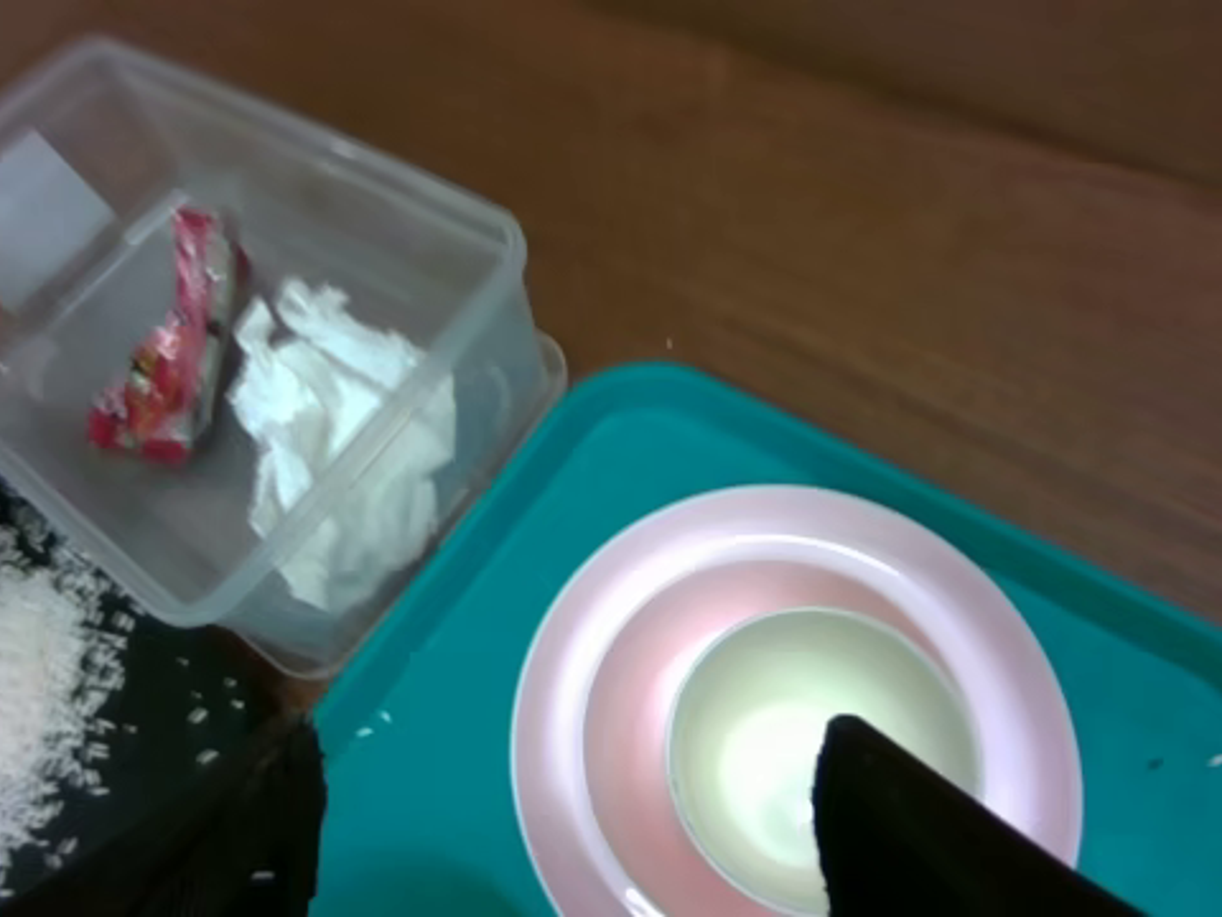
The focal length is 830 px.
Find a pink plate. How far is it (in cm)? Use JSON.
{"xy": [752, 551], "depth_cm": 32.2}
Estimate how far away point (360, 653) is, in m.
0.334
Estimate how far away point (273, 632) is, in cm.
33.2
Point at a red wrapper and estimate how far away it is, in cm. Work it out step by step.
Position in the image: (151, 408)
Endpoints: (135, 448), (231, 229)
Size in the image = √((231 − 135)² + (448 − 229)²) = 239 px
Physical size ≈ 12.3 cm
Depth = focal length × physical size / size in the image = 830 × 12.3 / 239 = 42.7 cm
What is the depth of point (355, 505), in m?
0.338
